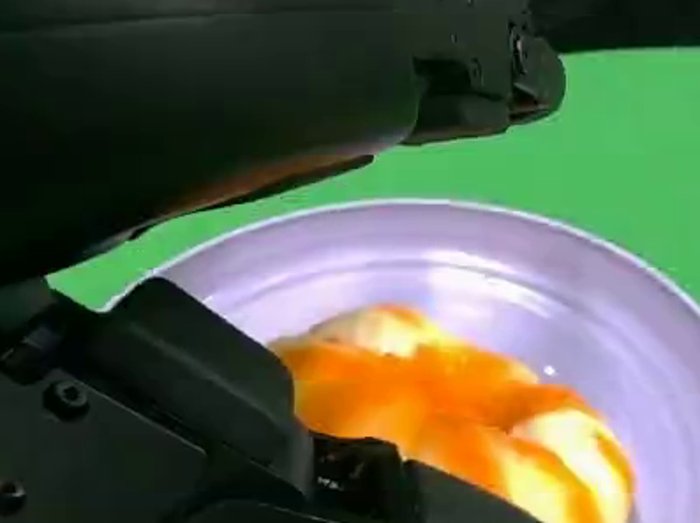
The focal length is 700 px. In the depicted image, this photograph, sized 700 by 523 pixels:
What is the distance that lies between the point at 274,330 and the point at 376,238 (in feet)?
0.172

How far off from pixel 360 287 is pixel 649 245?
11.8 centimetres

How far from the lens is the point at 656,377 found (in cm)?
19.5

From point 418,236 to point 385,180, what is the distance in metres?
0.072

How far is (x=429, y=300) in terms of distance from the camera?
0.244 meters

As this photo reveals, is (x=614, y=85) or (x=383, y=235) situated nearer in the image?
(x=383, y=235)

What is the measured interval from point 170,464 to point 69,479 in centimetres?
1.1

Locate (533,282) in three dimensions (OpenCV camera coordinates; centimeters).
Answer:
(6.4, 0.7, 23.7)

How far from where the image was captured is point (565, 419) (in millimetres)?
159

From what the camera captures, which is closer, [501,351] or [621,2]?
[501,351]

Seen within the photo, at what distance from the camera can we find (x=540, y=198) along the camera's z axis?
0.302 meters

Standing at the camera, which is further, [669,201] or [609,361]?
[669,201]

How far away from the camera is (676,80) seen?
1.292ft

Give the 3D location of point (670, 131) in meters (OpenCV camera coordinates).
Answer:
(0.163, -0.067, 0.344)

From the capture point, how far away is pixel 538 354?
0.218 meters

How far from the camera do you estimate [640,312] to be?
0.209 meters

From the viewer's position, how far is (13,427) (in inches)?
3.14

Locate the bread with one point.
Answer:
(457, 432)
